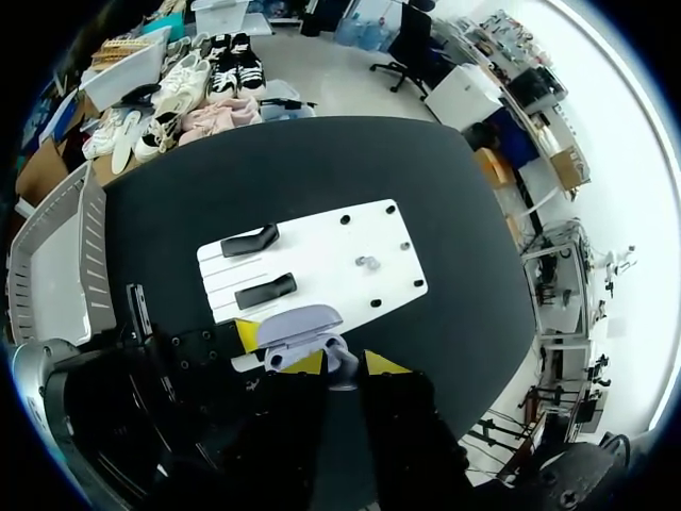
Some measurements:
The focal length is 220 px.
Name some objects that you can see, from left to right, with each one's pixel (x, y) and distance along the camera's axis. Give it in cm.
pink shoe: [220, 120]; 43.0 cm
black plastic handle: [269, 234]; 23.9 cm
black plastic handle: [285, 284]; 23.2 cm
white rectangular board: [362, 262]; 29.4 cm
cardboard box: [498, 172]; 165.3 cm

